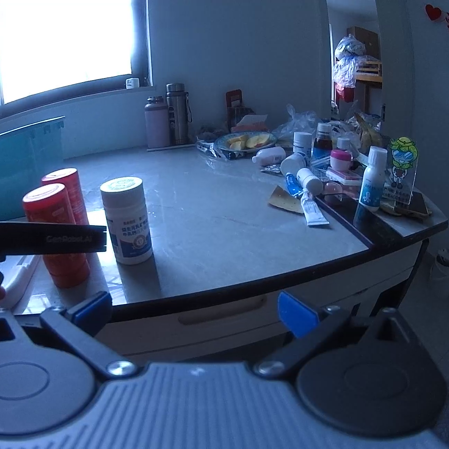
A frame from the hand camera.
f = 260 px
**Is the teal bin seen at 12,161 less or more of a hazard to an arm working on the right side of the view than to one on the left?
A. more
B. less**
B

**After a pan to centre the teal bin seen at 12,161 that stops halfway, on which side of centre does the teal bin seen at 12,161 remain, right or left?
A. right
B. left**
B

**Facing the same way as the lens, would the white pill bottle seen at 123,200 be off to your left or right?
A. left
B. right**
A

